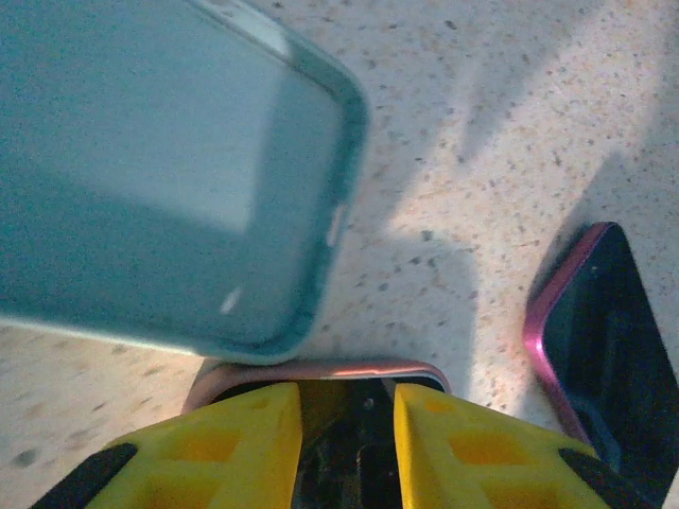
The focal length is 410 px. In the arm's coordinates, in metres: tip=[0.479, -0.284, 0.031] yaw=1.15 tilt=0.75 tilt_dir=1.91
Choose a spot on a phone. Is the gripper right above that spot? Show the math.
Phone: pixel (592, 339)
Spot straight below the gripper: (329, 397)
Gap right in the image ≈ 0.121 m
Gap up in the image ≈ 0.002 m
Image right, in the arm's axes = (cos(yaw), sin(yaw)) = (cos(1.15), sin(1.15)) = (0.408, 0.913)
Image up, in the arm's axes = (-sin(yaw), cos(yaw)) = (-0.913, 0.408)
Move = gap right × image right + gap up × image up = 0.121 × (0.408, 0.913) + 0.002 × (-0.913, 0.408) = (0.048, 0.111) m
Target = tip + move = (0.479, -0.284) + (0.048, 0.111) = (0.527, -0.173) m
Distance to move = √(0.048² + 0.111²) = 0.121 m
Lined up (within 0.02 m)? 0.121 ≥ 0.02, so no
